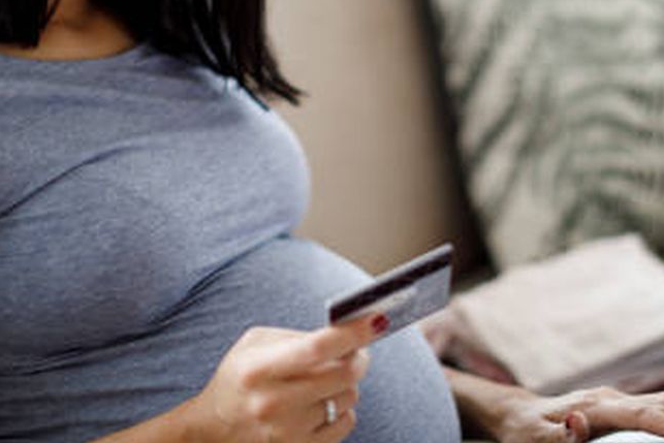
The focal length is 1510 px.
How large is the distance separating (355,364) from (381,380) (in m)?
0.24

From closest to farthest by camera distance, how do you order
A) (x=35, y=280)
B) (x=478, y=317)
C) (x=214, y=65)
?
1. (x=35, y=280)
2. (x=214, y=65)
3. (x=478, y=317)

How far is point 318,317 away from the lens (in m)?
1.22

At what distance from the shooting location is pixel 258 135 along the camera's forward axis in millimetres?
1298

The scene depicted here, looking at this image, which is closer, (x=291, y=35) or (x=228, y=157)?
(x=228, y=157)

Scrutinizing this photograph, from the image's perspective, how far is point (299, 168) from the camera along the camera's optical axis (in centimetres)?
134

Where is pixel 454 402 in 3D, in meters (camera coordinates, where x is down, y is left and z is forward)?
(0.16, -0.11, 1.34)

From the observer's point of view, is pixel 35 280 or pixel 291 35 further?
pixel 291 35

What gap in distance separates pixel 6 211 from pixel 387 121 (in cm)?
82

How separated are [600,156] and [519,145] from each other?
0.11 m

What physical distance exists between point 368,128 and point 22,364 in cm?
78

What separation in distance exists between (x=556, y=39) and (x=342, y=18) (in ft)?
0.95

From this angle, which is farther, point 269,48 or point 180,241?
point 269,48

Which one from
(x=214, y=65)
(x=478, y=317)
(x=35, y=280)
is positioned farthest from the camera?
(x=478, y=317)

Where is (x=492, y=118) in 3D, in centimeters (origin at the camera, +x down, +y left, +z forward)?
(-13, -20, 185)

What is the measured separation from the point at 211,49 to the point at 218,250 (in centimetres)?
24

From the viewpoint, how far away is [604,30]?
6.32 feet

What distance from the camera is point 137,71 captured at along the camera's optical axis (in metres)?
1.25

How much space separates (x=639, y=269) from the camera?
68.1 inches

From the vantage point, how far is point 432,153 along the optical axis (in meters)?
1.90

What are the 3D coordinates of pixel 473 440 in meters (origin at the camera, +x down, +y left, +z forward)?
(0.20, -0.13, 1.38)

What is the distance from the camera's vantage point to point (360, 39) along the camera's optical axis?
1811 mm

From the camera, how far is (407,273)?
3.03 ft
